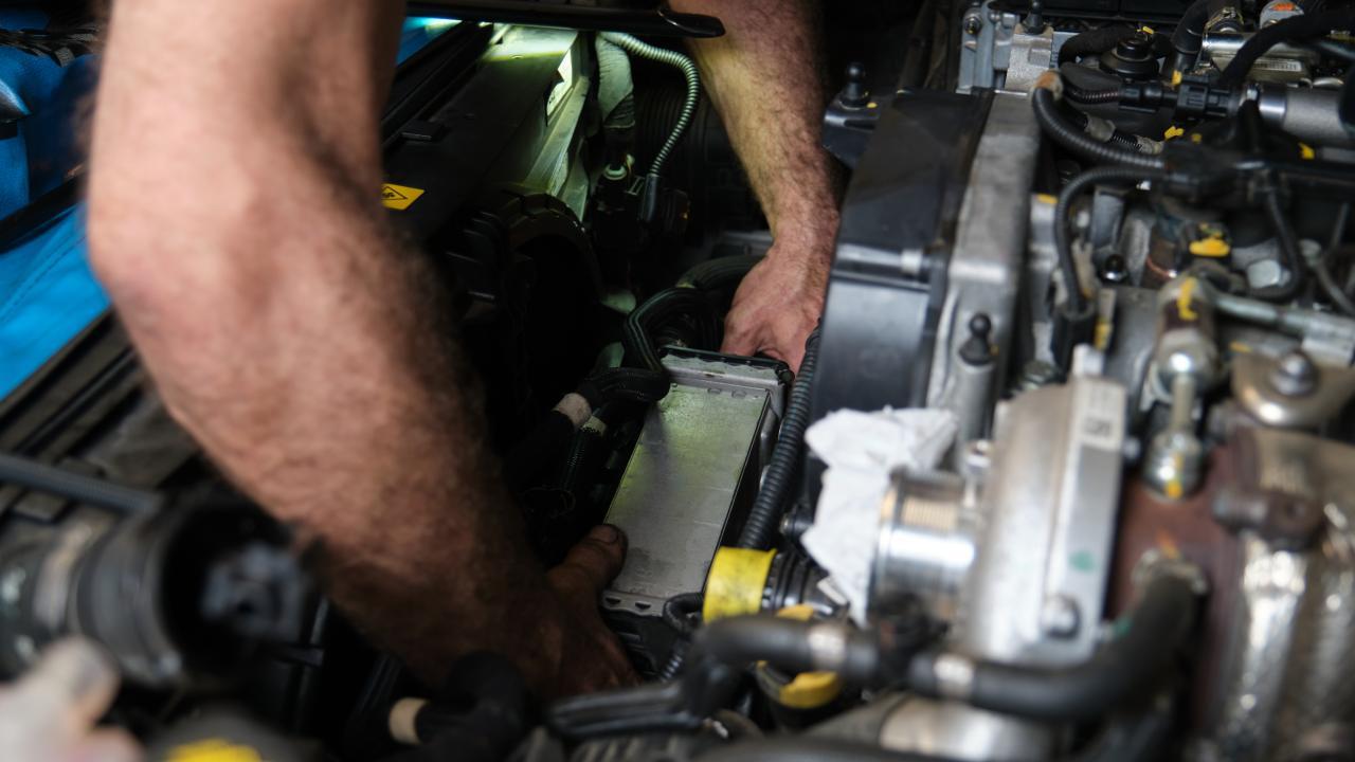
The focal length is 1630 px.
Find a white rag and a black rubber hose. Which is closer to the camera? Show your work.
White rag: pixel (866, 485), depth ~ 94.8 cm
Black rubber hose: pixel (1089, 675), depth ~ 75.8 cm
Compare the depths: 75.8 < 94.8
Closer to the camera: black rubber hose
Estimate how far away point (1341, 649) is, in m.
0.787
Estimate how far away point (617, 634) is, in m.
1.227
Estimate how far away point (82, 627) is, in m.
0.770
